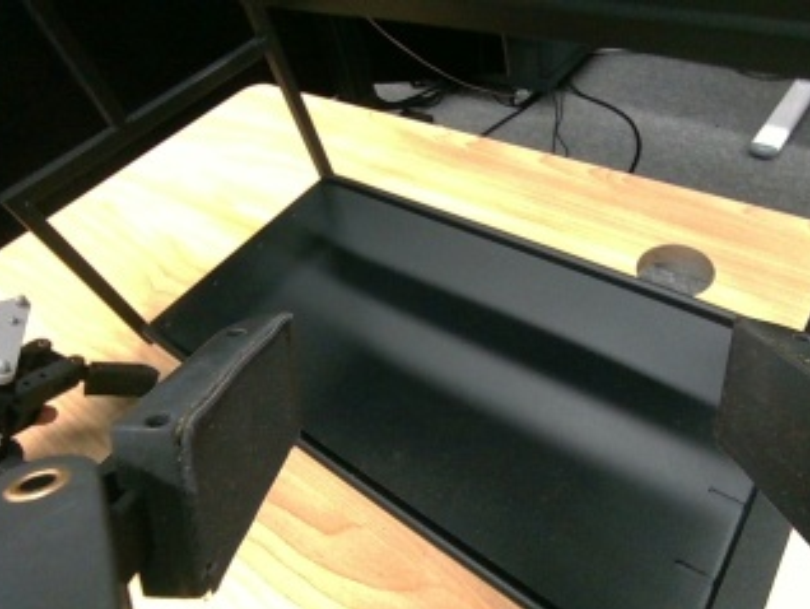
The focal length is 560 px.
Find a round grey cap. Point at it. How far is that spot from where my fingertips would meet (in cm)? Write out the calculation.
Where the fingertips would meet: at (504, 337), depth ≈ 11.2 cm
Round grey cap: at (676, 266), depth ≈ 34.8 cm
Ahead = object depth - fingertip depth = 34.8 - 11.2 = 23.6 cm
Right of the fingertips ≈ 12.7 cm
Down from the fingertips ≈ -3.1 cm
Total distance = sqrt(ahead^2 + right^2 + down^2) = sqrt(23.6^2 + 12.7^2 + (-3.1)^2) = 27.0 cm
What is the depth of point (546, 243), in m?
0.381
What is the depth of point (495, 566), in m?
0.240
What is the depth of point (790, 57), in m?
0.189
